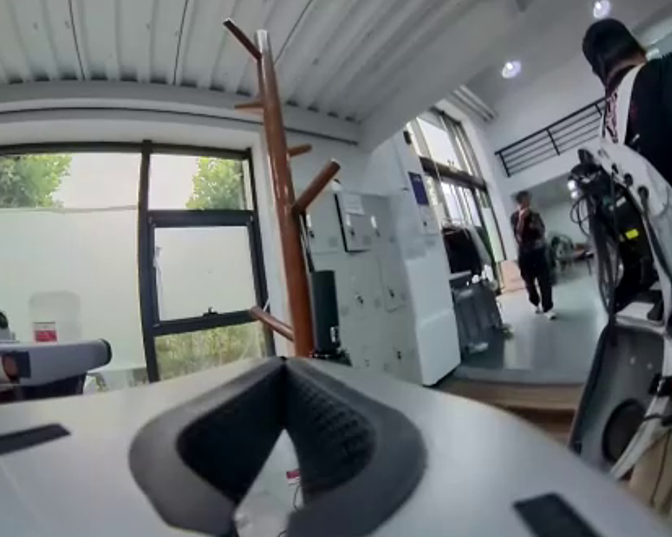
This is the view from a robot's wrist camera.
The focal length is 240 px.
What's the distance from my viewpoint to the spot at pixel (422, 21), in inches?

51

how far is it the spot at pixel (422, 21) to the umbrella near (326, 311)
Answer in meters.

2.22

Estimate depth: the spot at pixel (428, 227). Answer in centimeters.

306

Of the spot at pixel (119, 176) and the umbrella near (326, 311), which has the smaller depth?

umbrella near (326, 311)

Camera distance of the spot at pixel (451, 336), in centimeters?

218

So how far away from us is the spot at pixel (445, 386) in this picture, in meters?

1.99

